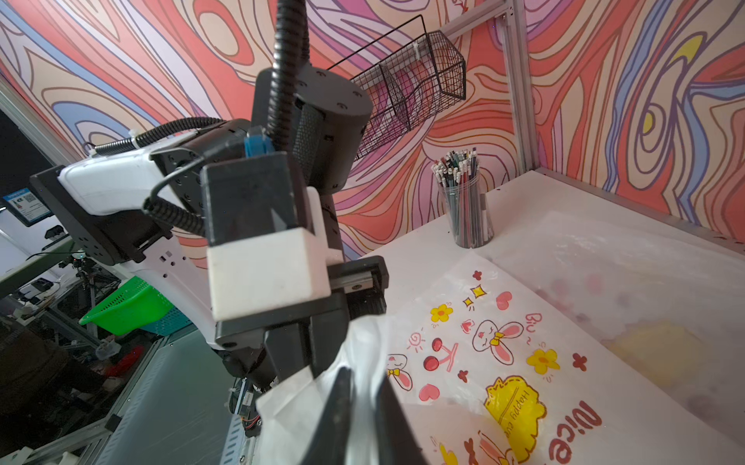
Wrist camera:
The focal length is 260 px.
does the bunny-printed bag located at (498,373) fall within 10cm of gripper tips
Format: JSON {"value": false}
